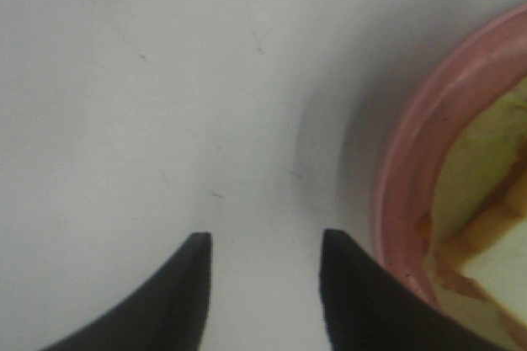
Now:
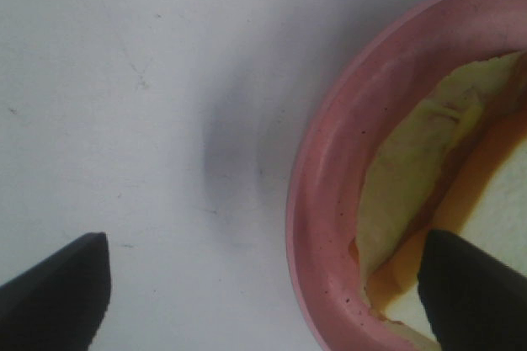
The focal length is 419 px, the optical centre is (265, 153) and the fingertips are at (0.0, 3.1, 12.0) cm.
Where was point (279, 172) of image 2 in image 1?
[363, 146]
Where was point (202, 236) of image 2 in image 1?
[284, 197]
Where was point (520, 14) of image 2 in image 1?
out of view
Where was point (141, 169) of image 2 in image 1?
[244, 127]
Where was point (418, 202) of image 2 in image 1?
[493, 182]
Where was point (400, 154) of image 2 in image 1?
[481, 139]
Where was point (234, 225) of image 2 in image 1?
[314, 190]
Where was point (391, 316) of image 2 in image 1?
[465, 273]
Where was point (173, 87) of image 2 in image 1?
[285, 57]
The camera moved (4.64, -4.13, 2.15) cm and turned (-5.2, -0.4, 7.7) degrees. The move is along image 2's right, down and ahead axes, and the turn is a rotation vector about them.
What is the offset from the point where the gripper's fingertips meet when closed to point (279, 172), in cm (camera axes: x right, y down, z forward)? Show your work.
In image 1: (363, 146)
Lens distortion: small
With the camera's turn undone = (363, 146) rotated by (5.2, 0.4, -7.7) degrees = (362, 94)
Disparity in x = 362 - 279 = 83 px
Pixels from centre = 362 - 265 = 97 px
Depth = (focal length * move right - pixels from centre * move ahead) / disparity = (419 * 4.64 - 97 * 2.15) / 83 = (1944.16 - 208.55) / 83 = 1735.61 / 83 = 20.9 cm
Right of the camera = (x - centre x) * depth / focal length = (279 - 265) * 20.9 / 419 = 0.7 cm
Down from the camera = (y - centre y) * depth / focal length = (172 - 153) * 20.9 / 419 = 0.9 cm
From the fingertips = (right, down, depth) - fingertips = (0.7, 0.9, 20.9) - (0.0, 3.1, 12.0) = (0.7, -2.2, 8.9) cm
Is that point where the fingertips would close? no
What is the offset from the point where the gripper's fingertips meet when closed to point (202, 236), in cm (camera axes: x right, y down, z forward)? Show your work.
In image 1: (284, 197)
Lens distortion: small
With the camera's turn undone = (284, 197) rotated by (5.2, 0.4, -7.7) degrees = (290, 156)
Disparity in x = 290 - 202 = 88 px
Pixels from centre = 290 - 265 = 25 px
Depth = (focal length * move right - pixels from centre * move ahead) / disparity = (419 * 4.64 - 25 * 2.15) / 88 = (1944.16 - 53.75) / 88 = 1890.41 / 88 = 21.5 cm
Right of the camera = (x - centre x) * depth / focal length = (202 - 265) * 21.5 / 419 = -3.2 cm
Down from the camera = (y - centre y) * depth / focal length = (236 - 153) * 21.5 / 419 = 4.3 cm
From the fingertips = (right, down, depth) - fingertips = (-3.2, 4.3, 21.5) - (0.0, 3.1, 12.0) = (-3.2, 1.2, 9.5) cm
Is that point where the fingertips would close? no
